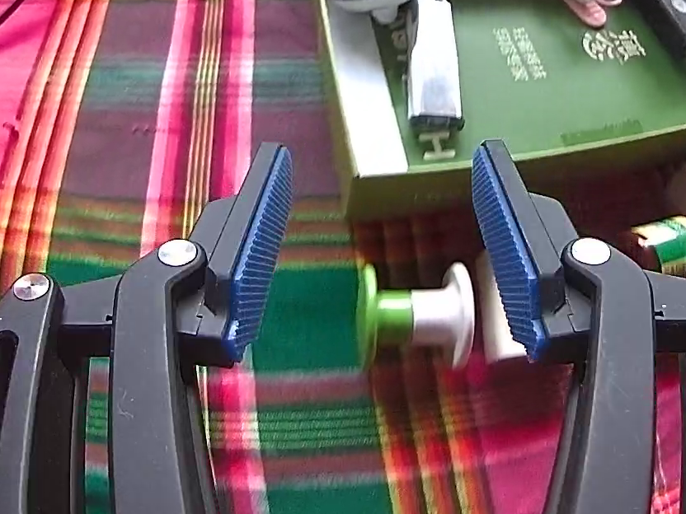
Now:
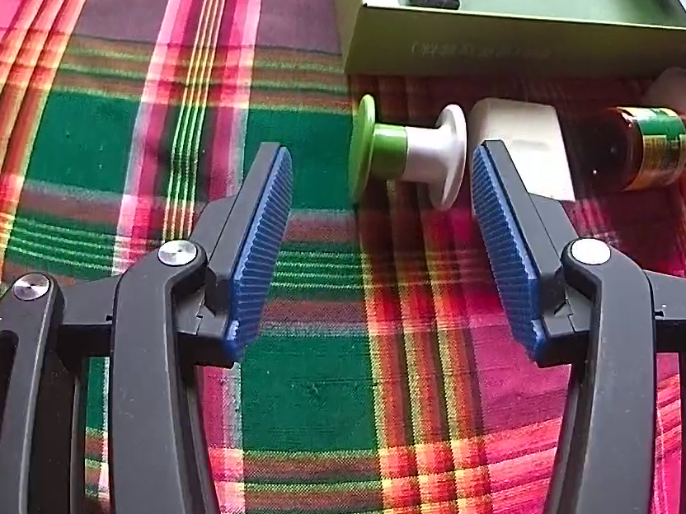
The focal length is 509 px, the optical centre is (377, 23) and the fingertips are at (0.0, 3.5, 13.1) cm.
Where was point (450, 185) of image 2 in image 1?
[460, 351]
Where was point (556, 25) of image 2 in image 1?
[572, 155]
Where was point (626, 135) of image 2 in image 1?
[643, 256]
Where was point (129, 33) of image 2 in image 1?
[117, 188]
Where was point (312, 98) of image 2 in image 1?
[312, 252]
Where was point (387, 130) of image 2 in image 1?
[392, 301]
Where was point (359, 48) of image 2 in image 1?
[358, 202]
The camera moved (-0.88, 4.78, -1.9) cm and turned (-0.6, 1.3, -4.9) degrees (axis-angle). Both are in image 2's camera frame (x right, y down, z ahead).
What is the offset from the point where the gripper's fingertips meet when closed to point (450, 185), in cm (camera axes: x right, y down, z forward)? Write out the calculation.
In image 1: (460, 351)
Lens distortion: too large to triangulate
Depth by eye ≈ 14.5 cm
Right of the camera ≈ 2.2 cm
Down from the camera ≈ 4.8 cm
From the fingertips = (right, down, depth) - fingertips = (2.2, 4.8, 14.5) - (0.0, 3.5, 13.1) = (2.2, 1.3, 1.4) cm
Between the fingers? maybe
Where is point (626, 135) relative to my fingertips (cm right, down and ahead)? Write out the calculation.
In image 1: (643, 256)
Lens distortion: too large to triangulate
Depth by eye ≈ 16.2 cm
Right of the camera ≈ 8.8 cm
Down from the camera ≈ 4.0 cm
From the fingertips = (right, down, depth) - fingertips = (8.8, 4.0, 16.2) - (0.0, 3.5, 13.1) = (8.8, 0.5, 3.1) cm
Between the fingers? no
